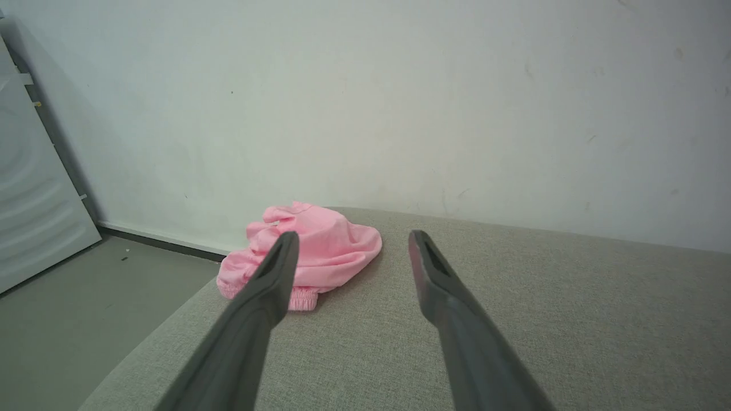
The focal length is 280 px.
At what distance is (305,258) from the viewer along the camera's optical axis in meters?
0.318

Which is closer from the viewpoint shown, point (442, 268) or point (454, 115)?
point (442, 268)

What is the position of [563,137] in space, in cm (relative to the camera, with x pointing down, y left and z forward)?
(-11.0, -34.8, 48.2)

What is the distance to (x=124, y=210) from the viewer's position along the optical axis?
1.169m

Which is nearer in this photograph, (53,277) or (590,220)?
(590,220)

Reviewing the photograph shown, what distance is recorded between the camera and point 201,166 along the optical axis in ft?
2.780

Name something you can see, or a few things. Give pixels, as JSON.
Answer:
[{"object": "pale ribbed panel", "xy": [33, 217]}]

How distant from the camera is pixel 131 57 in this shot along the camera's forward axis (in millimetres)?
734

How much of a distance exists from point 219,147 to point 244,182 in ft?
0.384

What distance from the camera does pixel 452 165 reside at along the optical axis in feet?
1.896

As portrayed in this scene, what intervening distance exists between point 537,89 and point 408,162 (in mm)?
265

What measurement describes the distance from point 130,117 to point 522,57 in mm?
1073

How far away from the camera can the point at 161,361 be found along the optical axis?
0.284 metres

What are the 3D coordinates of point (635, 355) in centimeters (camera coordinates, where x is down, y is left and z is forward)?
(13.4, -23.3, 22.8)

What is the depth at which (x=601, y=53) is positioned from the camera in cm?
40.8

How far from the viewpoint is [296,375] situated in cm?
24.8

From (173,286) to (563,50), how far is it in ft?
4.378

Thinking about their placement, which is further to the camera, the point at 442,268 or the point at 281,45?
the point at 281,45
